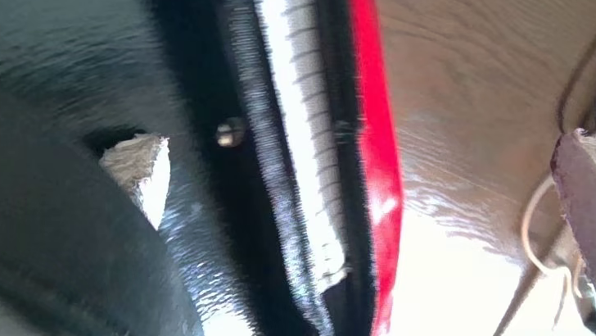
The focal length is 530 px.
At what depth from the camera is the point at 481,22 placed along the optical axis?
1.308ft

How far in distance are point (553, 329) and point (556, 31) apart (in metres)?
0.488

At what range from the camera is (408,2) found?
0.345 m

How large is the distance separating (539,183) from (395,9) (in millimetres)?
314

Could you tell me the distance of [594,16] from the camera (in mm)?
491

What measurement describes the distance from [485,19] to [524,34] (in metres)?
0.059

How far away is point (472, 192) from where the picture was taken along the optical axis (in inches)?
19.13

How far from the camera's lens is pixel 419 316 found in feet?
1.682

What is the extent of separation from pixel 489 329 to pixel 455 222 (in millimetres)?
218

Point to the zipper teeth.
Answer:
(291, 88)

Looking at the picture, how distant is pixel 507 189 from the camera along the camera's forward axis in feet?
1.713

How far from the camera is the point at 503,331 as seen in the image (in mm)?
654

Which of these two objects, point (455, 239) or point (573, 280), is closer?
point (455, 239)

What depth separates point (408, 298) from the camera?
19.10 inches

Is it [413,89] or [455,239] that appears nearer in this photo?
[413,89]

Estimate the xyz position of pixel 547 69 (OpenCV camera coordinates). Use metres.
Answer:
(0.229, -0.091, 0.478)

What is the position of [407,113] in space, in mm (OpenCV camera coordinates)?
(80, -40, 386)
